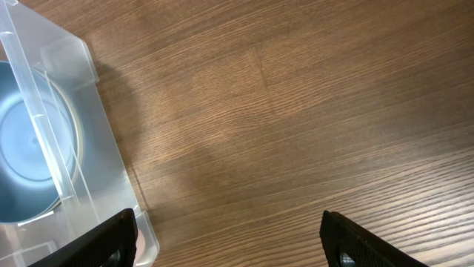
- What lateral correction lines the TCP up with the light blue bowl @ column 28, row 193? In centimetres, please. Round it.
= 29 to the left
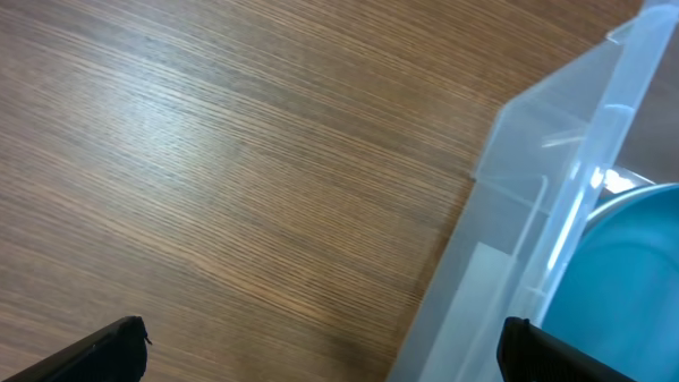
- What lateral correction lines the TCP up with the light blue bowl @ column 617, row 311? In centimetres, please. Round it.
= 21 to the right
